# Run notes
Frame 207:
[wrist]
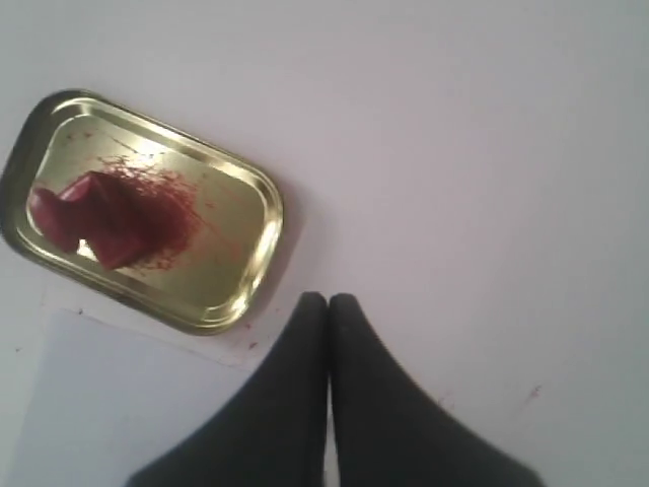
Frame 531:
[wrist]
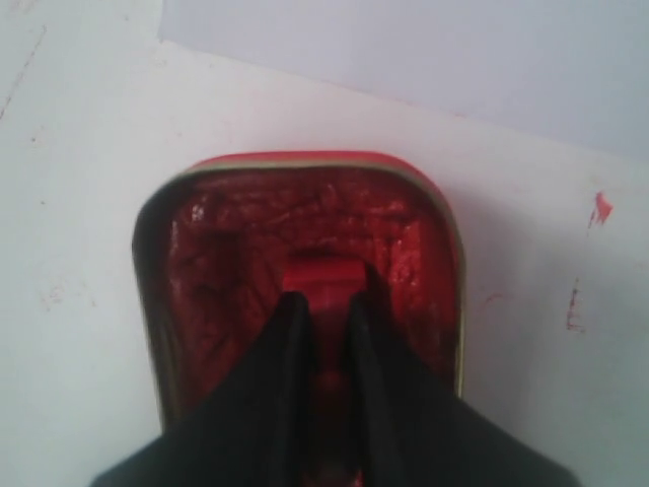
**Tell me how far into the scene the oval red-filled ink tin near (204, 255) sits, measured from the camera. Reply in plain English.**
Measured from the camera, the oval red-filled ink tin near (204, 255) is 127mm away.

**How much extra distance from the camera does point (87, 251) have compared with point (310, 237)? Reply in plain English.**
Measured from the camera, point (87, 251) sits behind point (310, 237) by 42mm.

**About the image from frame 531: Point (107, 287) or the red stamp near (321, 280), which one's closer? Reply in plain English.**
Between the red stamp near (321, 280) and point (107, 287), the one closer to the camera is the red stamp near (321, 280).

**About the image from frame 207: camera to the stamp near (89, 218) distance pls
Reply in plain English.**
The picture puts the stamp near (89, 218) at a depth of 224mm.

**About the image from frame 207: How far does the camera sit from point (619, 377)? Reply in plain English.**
Relative to the camera, point (619, 377) sits at a depth of 212mm.

